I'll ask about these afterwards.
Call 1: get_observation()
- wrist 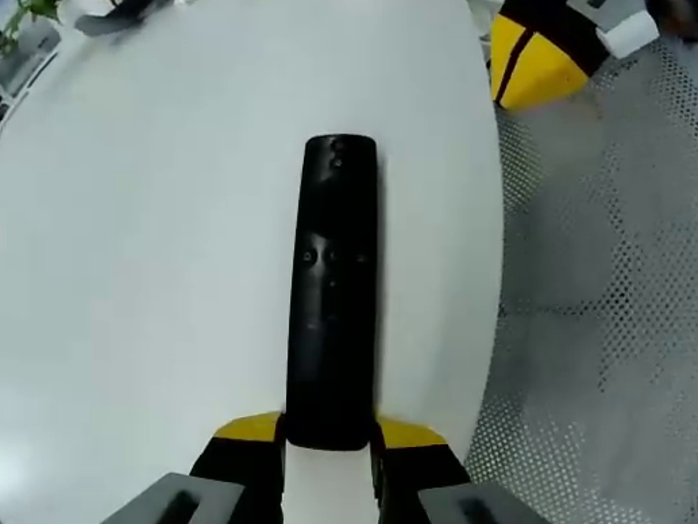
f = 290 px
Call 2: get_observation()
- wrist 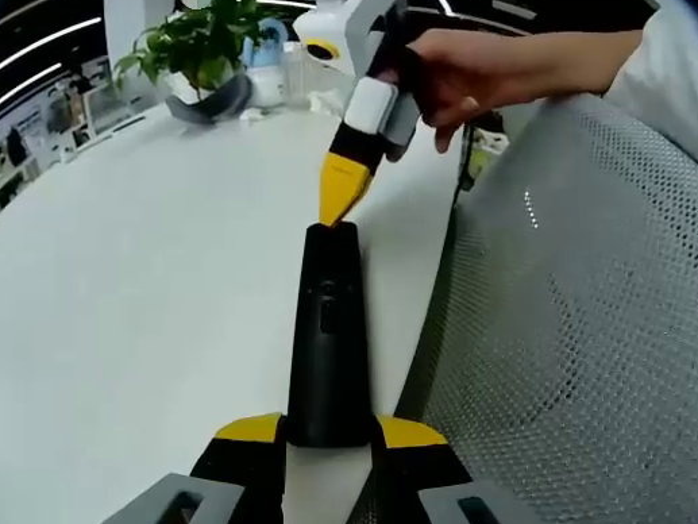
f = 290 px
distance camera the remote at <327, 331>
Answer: approx. 13.9 centimetres
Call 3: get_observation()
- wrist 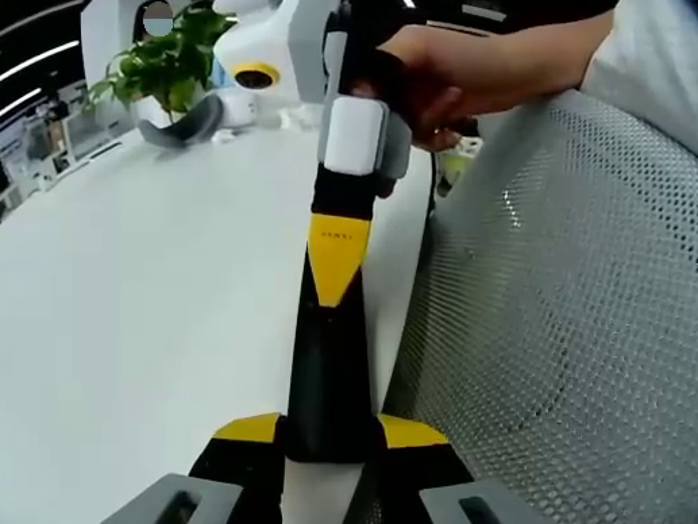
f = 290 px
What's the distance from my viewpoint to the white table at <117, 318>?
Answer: approx. 15.7 centimetres
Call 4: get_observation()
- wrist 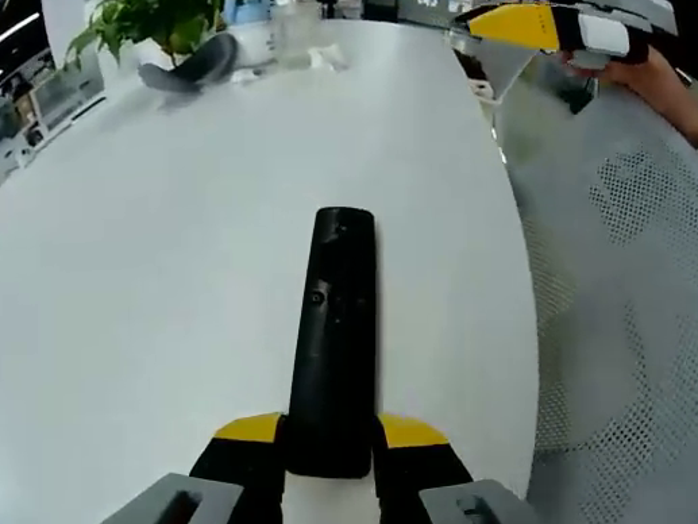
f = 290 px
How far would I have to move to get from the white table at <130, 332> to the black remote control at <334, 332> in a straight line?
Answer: approx. 13.1 centimetres
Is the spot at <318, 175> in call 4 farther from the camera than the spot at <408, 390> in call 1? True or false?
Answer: true
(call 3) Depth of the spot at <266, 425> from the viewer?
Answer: approx. 8.7 centimetres
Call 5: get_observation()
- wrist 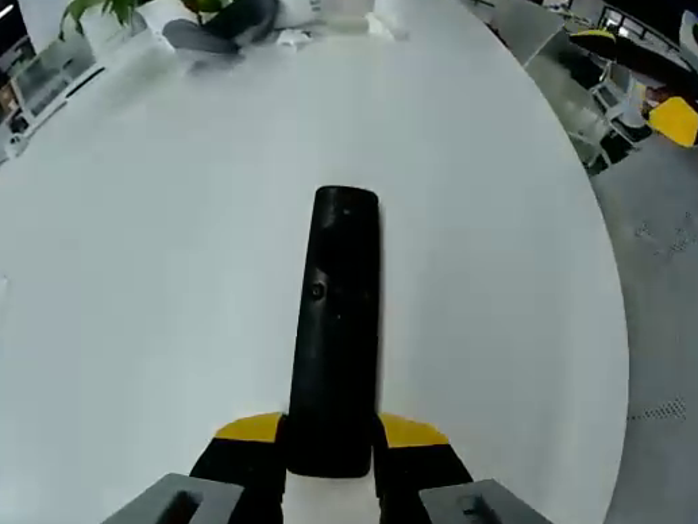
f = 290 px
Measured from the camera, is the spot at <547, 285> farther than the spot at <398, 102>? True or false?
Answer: false
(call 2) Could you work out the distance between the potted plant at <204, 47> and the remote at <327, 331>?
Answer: approx. 59.5 centimetres
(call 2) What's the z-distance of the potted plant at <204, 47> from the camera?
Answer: approx. 39.4 centimetres
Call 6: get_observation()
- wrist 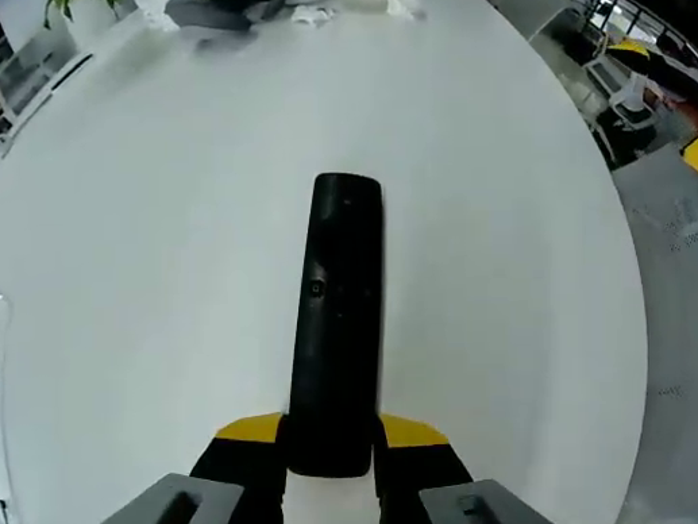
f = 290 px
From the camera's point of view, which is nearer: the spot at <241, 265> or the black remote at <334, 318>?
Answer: the black remote at <334, 318>
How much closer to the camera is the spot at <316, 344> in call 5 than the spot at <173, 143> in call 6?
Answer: 6.4 centimetres
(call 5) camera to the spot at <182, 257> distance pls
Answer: approx. 15.3 centimetres
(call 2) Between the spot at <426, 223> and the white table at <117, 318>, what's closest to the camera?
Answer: the white table at <117, 318>
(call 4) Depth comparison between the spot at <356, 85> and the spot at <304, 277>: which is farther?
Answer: the spot at <356, 85>
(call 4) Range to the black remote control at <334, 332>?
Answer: approx. 11.8 centimetres
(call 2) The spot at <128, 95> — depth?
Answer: approx. 172.0 centimetres
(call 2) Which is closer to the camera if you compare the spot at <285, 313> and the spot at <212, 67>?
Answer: the spot at <285, 313>
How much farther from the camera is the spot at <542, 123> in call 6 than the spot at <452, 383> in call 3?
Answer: 7.7 centimetres
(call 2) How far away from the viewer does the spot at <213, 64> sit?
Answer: approx. 42.8 centimetres
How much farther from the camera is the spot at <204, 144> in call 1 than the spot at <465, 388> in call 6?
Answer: 2.5 centimetres
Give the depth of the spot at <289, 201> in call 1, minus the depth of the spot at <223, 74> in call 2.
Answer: -31.3 centimetres
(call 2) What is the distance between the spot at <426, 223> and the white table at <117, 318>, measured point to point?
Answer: approx. 25.4 centimetres
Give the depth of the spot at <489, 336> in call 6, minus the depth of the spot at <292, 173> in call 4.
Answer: -8.5 centimetres
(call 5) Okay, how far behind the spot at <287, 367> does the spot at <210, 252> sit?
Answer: approx. 2.6 centimetres
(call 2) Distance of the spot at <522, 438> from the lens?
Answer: approx. 10.3 centimetres
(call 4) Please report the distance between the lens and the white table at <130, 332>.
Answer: approx. 13.5 centimetres
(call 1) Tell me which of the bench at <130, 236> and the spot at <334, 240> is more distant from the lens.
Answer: the bench at <130, 236>
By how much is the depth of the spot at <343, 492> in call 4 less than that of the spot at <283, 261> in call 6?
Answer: 4.7 centimetres
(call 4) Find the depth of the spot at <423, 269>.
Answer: approx. 17.3 centimetres
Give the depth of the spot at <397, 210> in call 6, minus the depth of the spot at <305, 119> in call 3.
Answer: -30.7 centimetres
